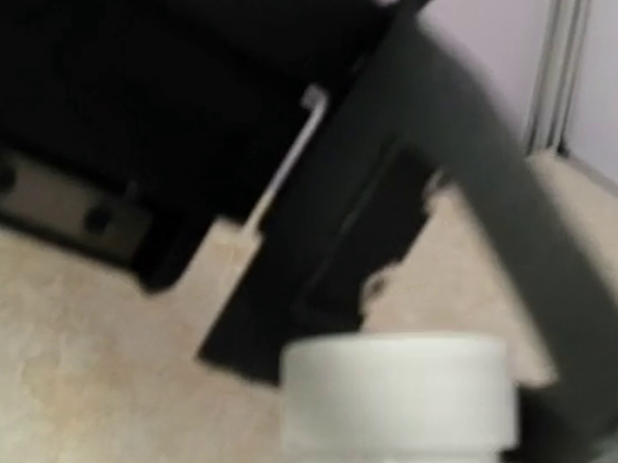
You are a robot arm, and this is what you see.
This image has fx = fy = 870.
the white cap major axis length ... 24mm.
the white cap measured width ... 11mm.
